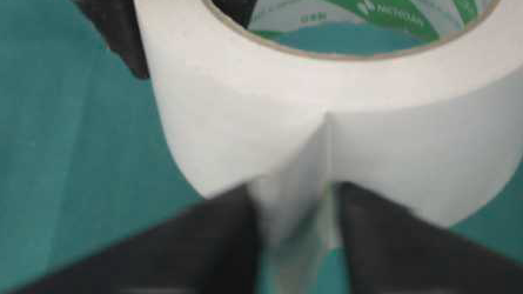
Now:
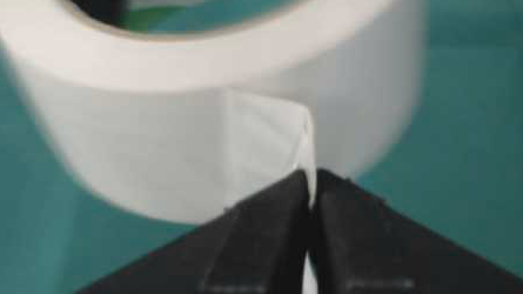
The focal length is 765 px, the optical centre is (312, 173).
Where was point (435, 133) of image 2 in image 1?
hidden
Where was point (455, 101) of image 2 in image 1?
hidden
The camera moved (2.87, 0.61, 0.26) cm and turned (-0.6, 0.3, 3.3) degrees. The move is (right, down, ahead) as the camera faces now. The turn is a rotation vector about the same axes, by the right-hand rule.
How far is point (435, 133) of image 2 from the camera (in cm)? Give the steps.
Match in image 1: hidden, so can't triangulate
Depth ≈ 41.7 cm
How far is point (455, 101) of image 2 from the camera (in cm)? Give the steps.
Match in image 1: hidden, so can't triangulate
Depth ≈ 43.3 cm
